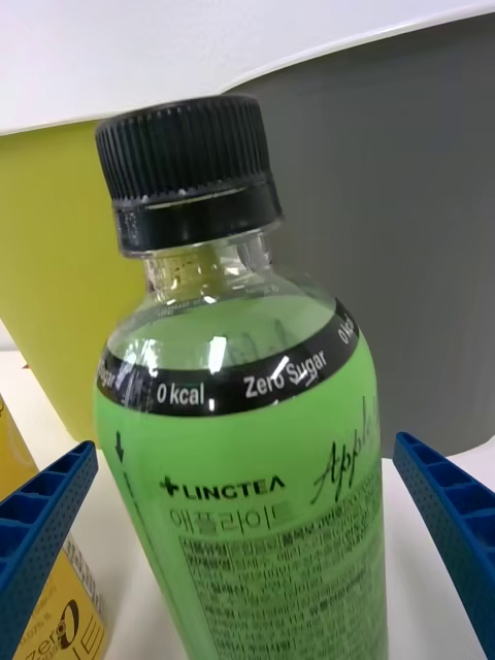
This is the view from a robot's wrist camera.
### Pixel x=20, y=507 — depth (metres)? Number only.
0.114

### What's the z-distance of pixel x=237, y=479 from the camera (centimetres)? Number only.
6.6

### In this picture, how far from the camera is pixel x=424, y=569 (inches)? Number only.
7.7

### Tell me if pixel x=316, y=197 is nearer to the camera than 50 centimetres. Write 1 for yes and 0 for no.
1

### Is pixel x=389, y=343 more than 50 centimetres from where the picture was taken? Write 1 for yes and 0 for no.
0

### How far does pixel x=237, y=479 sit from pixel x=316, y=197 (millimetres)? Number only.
162

